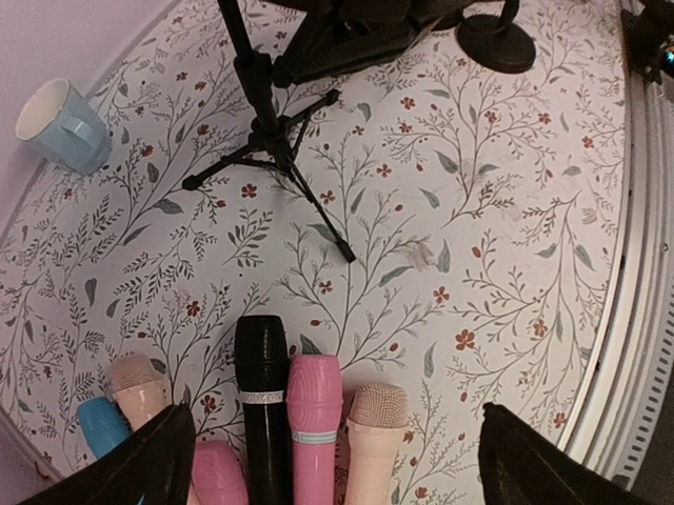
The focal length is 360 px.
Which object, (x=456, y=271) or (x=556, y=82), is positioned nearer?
(x=456, y=271)

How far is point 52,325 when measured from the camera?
1.060 feet

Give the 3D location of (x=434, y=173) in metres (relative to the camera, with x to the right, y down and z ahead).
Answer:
(0.101, -0.075, 0.345)

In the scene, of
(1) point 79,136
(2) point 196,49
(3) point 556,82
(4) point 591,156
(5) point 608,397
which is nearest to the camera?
(5) point 608,397

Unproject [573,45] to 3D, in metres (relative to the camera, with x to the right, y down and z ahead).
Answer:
(0.359, -0.303, 0.396)

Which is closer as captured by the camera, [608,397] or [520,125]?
[608,397]

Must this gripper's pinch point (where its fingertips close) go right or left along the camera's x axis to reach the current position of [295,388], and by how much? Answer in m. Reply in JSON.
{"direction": "left", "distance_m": 0.029}

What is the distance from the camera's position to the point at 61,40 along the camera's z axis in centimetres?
34.8

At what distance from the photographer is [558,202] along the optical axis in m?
0.33

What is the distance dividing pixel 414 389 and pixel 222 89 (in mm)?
390

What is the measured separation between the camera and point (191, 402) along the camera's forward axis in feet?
0.97

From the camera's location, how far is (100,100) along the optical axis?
41.4 cm

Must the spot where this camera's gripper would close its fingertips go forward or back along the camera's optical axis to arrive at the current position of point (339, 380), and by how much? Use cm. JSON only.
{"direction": "forward", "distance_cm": 17.4}

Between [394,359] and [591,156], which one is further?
[591,156]

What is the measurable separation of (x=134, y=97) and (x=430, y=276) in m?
0.43

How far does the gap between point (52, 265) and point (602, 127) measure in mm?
708

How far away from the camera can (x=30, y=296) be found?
1.099ft

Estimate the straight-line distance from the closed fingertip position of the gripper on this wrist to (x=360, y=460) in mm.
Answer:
182

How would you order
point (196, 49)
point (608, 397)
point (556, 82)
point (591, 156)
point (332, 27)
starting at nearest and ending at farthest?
point (332, 27), point (608, 397), point (591, 156), point (556, 82), point (196, 49)

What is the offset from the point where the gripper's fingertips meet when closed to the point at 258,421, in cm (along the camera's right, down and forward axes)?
(-5.9, 8.4, 16.0)

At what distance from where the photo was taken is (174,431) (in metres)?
0.08

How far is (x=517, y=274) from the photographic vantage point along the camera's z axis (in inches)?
12.20

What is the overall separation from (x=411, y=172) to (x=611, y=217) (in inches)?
9.39

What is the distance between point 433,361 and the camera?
294mm

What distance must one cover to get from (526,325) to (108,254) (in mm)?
433

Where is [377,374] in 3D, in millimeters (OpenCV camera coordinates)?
(38, 108, 294)

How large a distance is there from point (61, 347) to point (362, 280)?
1.127 feet
